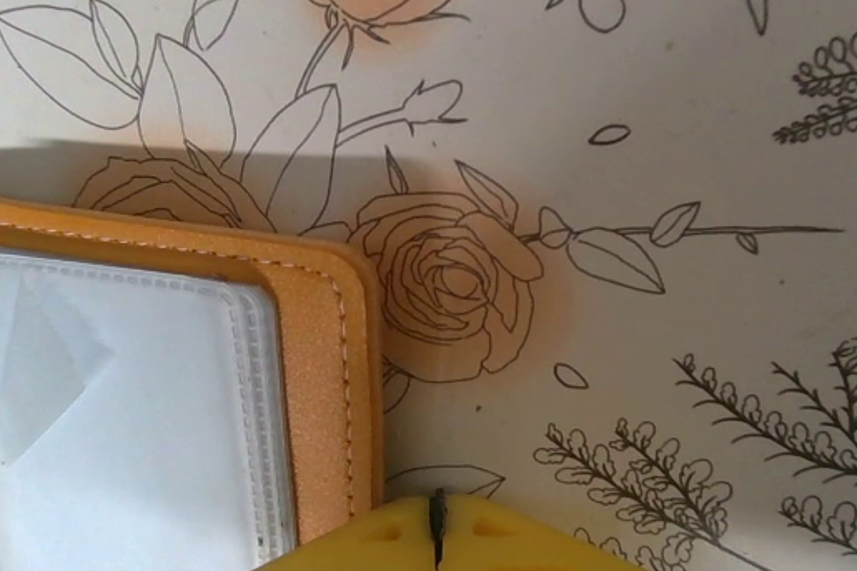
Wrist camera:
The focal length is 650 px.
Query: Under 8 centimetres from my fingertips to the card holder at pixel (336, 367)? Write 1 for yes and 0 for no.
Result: 1
